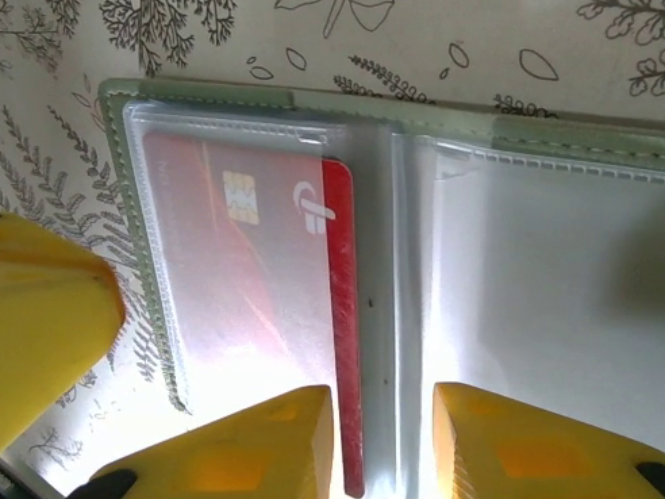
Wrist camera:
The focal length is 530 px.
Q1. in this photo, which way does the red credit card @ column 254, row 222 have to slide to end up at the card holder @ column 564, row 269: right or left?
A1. Right.

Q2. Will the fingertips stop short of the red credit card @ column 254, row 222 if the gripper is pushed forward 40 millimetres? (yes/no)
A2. No.

